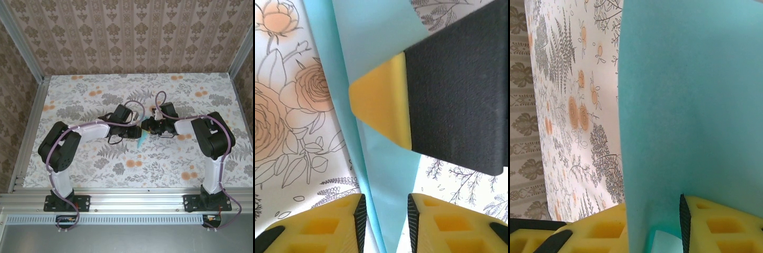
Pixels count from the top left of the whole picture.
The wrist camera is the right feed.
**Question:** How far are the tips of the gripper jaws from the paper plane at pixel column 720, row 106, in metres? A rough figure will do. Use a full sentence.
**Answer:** The paper plane at pixel column 720, row 106 is located 0.05 m from the end effector's fingertips.

